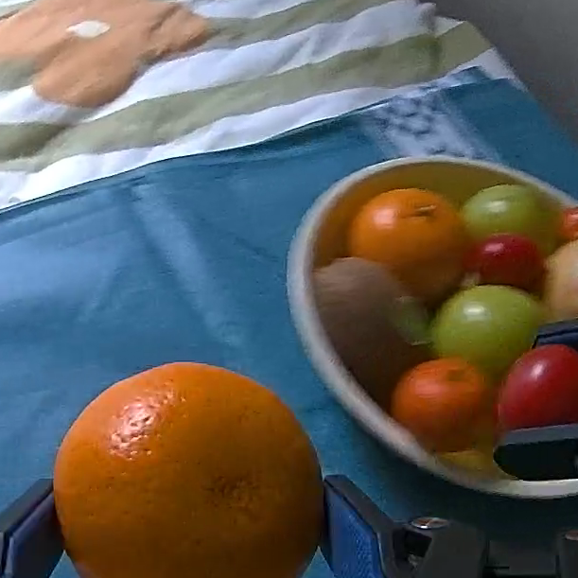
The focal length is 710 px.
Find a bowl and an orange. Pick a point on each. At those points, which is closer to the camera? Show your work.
Bowl: at (318, 243), depth ≈ 32.8 cm
Orange: at (186, 481), depth ≈ 12.3 cm
Comparison: 12.3 < 32.8
Closer to the camera: orange
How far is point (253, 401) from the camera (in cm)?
13.5
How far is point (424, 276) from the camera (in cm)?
30.6
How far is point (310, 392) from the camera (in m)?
0.31
